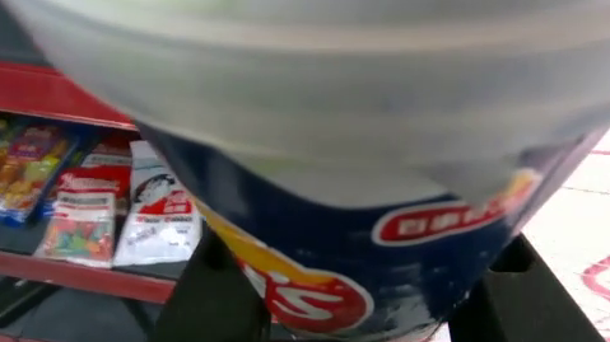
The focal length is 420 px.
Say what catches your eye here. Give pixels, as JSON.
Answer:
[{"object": "chip can", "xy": [355, 173]}]

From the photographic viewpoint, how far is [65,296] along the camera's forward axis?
43.18 inches

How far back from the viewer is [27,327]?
1056 mm

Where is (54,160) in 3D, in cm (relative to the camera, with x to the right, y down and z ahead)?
(-45.3, -1.9, 77.6)

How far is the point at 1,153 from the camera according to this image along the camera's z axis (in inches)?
30.82

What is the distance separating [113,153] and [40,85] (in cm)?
47.5

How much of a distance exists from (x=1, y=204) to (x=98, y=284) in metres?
0.215

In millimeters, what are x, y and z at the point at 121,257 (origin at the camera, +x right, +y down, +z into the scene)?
(-294, 138, 690)

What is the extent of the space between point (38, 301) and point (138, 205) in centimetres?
61.0

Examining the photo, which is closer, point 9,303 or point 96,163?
point 96,163

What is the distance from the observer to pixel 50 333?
105.0 centimetres

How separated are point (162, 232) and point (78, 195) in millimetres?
166

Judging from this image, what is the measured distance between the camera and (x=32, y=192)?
73.9 centimetres

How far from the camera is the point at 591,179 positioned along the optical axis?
62.1cm

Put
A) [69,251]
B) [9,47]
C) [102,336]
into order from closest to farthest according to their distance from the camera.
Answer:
[9,47] → [69,251] → [102,336]

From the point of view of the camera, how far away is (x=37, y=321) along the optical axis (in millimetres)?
1065

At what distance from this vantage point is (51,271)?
707 mm
